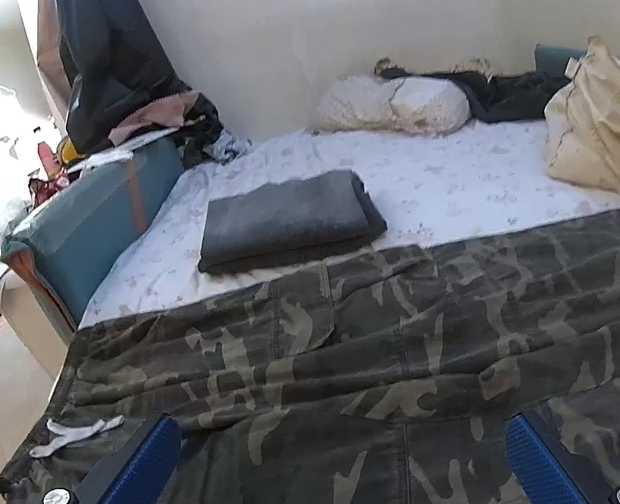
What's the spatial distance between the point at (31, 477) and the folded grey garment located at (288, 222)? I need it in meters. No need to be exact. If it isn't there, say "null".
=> Around 0.50 m, point to point.
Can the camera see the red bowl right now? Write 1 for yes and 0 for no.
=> 0
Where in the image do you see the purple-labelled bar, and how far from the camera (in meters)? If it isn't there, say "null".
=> null
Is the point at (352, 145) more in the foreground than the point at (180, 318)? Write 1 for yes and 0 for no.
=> 0
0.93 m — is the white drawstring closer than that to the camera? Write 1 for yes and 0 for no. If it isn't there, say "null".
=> 1
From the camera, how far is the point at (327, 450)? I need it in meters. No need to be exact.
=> Around 0.30 m.
